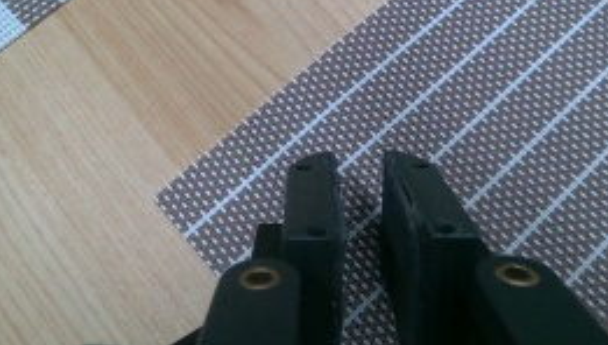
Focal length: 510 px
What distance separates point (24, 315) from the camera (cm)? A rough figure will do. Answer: The camera is 12 cm from point (24, 315).
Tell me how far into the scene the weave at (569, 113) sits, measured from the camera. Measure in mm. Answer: Approximately 120 mm.
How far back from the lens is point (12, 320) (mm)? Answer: I'd say 116 mm.
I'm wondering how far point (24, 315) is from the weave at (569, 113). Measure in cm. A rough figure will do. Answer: I'd say 14 cm.
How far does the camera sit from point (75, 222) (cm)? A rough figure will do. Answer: Around 12 cm.
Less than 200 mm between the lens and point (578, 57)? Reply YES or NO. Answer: YES
